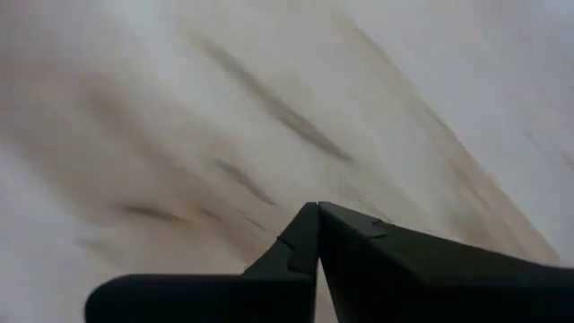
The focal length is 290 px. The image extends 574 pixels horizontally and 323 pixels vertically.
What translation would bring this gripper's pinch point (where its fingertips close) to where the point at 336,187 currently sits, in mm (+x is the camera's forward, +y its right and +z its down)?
(46, 15, -6)

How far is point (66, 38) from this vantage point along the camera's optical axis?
13.4cm

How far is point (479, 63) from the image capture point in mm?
171

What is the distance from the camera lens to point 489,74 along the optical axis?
0.563 feet

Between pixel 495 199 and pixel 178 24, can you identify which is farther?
pixel 495 199

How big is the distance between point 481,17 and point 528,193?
0.109 metres

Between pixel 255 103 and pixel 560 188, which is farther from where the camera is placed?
pixel 560 188

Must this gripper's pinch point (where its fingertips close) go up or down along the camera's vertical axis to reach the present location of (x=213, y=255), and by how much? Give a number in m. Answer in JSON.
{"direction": "down", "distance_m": 0.027}

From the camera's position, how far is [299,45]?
6.02 inches

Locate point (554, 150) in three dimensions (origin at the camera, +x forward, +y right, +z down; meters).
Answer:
(0.178, 0.164, -0.008)

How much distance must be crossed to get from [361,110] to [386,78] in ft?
0.077

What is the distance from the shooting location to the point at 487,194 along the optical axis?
0.556ft

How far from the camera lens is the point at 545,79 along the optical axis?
17.8 cm

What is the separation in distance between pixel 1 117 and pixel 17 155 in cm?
1.8

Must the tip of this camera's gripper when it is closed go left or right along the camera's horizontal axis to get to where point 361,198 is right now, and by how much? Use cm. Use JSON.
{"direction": "right", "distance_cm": 2.9}

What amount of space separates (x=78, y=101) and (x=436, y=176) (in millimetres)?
188

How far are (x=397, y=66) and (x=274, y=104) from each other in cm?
7.3

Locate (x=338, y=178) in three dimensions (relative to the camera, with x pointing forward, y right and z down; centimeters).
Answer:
(15.5, 2.7, 0.9)

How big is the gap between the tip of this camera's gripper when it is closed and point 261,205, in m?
0.046

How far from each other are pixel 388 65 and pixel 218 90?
0.308 ft

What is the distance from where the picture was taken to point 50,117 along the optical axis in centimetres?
13.3

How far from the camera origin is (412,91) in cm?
16.3

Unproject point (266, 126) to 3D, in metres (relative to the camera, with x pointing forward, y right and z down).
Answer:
(0.150, -0.011, -0.018)

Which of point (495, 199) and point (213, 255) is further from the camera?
point (495, 199)

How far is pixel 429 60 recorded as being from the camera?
165 mm
